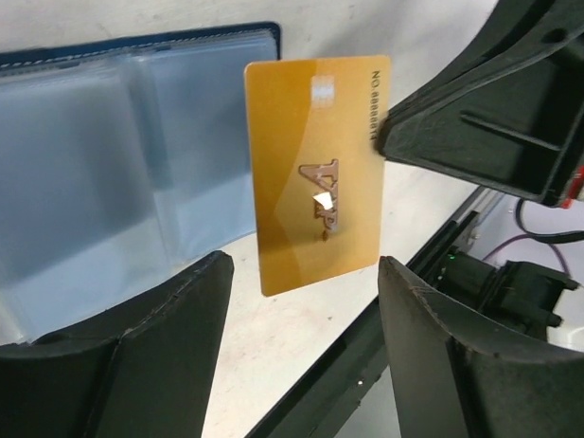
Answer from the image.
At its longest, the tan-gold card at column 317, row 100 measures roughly 0.084 m.
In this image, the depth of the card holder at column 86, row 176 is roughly 0.153 m.
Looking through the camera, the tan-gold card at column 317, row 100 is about 0.138 m away.
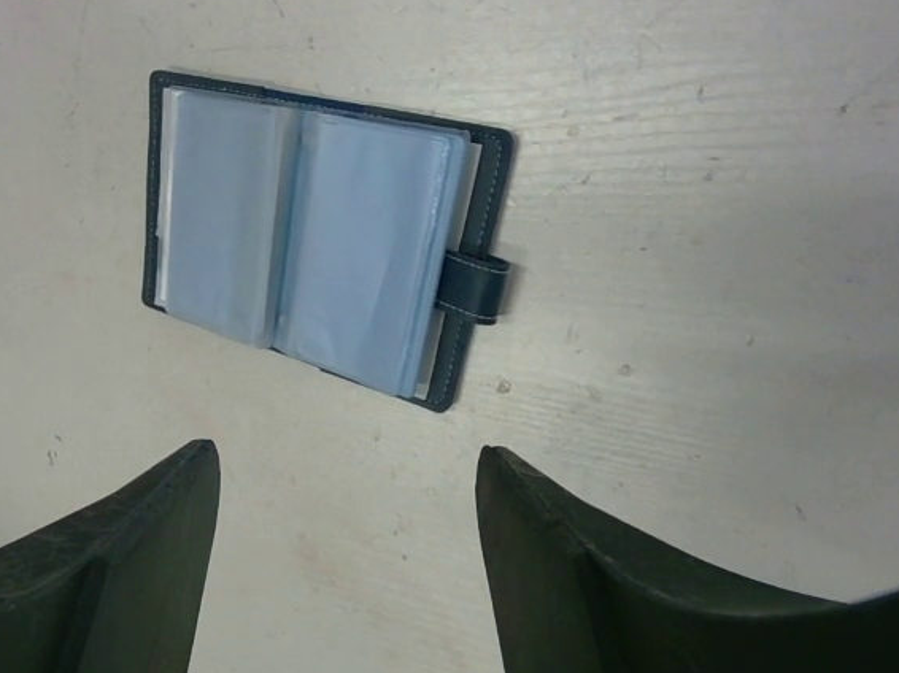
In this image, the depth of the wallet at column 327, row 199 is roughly 0.259 m.
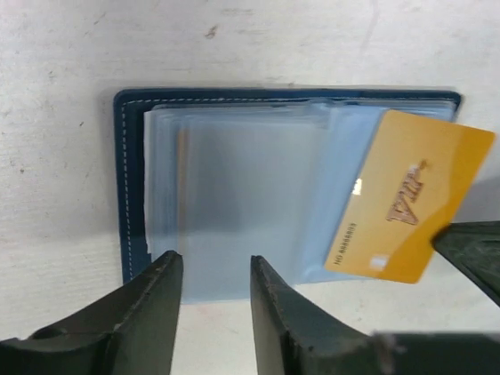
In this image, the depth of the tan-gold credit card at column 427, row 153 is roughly 0.175 m.
